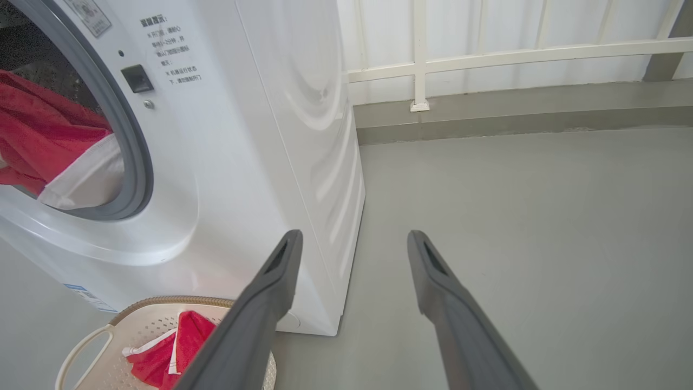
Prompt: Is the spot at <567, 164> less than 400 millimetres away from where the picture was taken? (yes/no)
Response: No

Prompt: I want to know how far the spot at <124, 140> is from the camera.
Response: ~272 millimetres

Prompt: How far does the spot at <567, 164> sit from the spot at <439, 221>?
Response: ~450 millimetres

